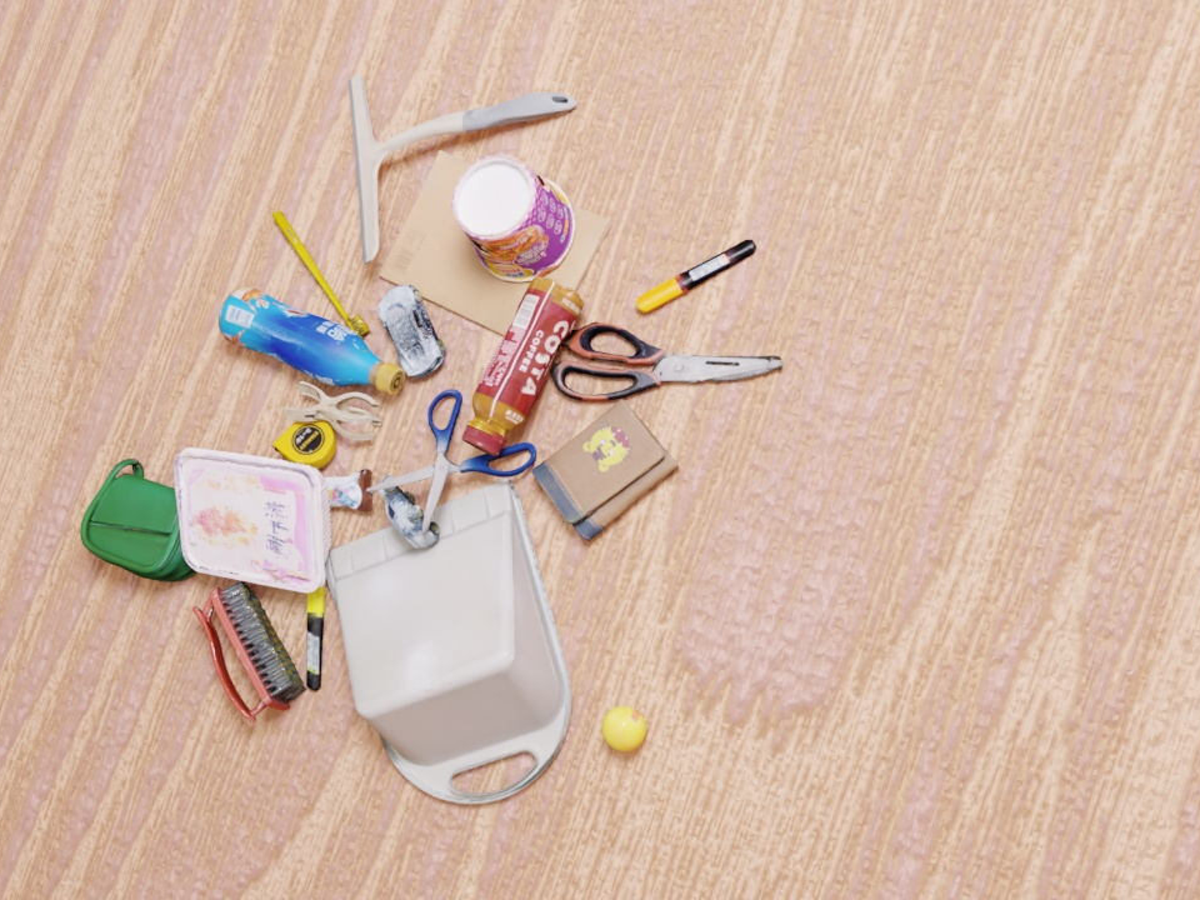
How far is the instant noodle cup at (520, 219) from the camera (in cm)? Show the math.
Opposite edges: (512, 157), (512, 281)
True size across the view: about 12.1 cm
Size in pixels = 281 - 157 = 124 px
Focal length: about 1150 px
Distance = focal length * true size / size in pixels = 1150 * 12.1 / 124 = 112.2 cm
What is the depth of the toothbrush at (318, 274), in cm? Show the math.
Opposite edges: (272, 213), (365, 336)
True size across the view: about 16.9 cm
Size in pixels = sqrt((365 - 272)^2 + (336 - 213)^2) = 154 px
Distance = focal length * true size / size in pixels = 1150 * 16.9 / 154 = 126.2 cm
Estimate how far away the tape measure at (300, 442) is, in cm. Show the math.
Opposite edges: (272, 444), (336, 444)
True size across the view: about 6.7 cm
Size in pixels = 336 - 272 = 64 px
Distance = focal length * true size / size in pixels = 1150 * 6.7 / 64 = 120.4 cm
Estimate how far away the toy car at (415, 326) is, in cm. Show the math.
Opposite edges: (391, 287), (431, 374)
True size across the view: about 10.0 cm
Size in pixels = sqrt((431 - 391)^2 + (374 - 287)^2) = 96 px
Distance = focal length * true size / size in pixels = 1150 * 10.0 / 96 = 119.8 cm
